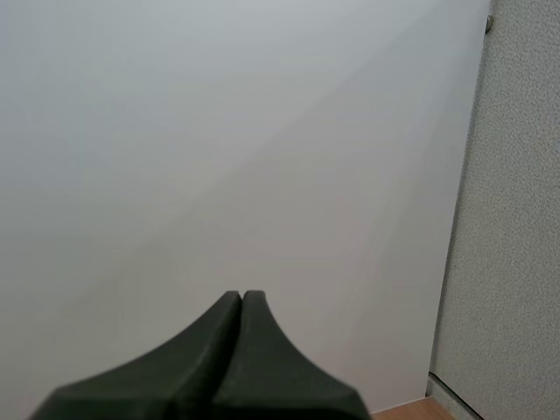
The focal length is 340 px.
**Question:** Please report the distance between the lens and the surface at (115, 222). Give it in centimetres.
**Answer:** 34.6 cm

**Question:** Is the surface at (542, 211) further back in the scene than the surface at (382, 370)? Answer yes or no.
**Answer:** no

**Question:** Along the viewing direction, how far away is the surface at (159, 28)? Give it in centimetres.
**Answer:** 30.8 cm

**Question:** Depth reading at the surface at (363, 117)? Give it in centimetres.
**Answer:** 38.6 cm

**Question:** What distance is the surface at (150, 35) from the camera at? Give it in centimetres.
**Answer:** 30.7 cm

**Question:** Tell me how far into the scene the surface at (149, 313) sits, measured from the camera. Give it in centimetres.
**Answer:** 38.8 cm

